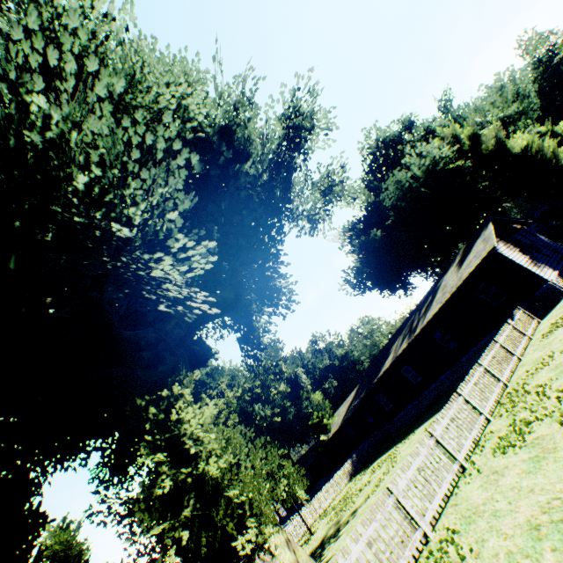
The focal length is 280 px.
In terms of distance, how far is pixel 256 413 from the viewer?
42062 mm

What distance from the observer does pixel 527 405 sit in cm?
837

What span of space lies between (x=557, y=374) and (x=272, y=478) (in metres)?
19.7

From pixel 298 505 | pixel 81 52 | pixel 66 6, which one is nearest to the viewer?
pixel 66 6

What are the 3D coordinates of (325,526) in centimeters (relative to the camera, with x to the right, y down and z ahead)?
(298, 1675, 1925)

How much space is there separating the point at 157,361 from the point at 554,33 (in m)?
110

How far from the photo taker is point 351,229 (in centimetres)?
4478

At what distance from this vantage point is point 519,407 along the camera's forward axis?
851 centimetres

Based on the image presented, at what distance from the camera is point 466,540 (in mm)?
5539

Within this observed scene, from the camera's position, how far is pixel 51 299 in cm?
1188

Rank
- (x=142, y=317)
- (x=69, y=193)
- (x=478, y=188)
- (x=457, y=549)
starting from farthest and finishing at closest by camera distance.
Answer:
1. (x=478, y=188)
2. (x=142, y=317)
3. (x=69, y=193)
4. (x=457, y=549)

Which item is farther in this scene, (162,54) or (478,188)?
(478,188)

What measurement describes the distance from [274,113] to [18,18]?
1539 centimetres

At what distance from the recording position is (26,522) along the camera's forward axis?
16.3 meters

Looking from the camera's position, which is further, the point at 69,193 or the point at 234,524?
the point at 69,193

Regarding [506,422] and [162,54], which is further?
[162,54]

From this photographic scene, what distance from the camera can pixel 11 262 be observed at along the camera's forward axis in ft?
34.4

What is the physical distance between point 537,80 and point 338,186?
2808 inches

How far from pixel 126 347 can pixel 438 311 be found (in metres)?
21.8

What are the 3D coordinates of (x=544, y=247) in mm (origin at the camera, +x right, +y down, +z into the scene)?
(20216, -2607, 21672)

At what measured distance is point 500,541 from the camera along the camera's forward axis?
15.7 ft

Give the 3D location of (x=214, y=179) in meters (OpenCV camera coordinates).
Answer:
(-4.47, -6.81, 18.70)

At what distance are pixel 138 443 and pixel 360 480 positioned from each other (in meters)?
21.1
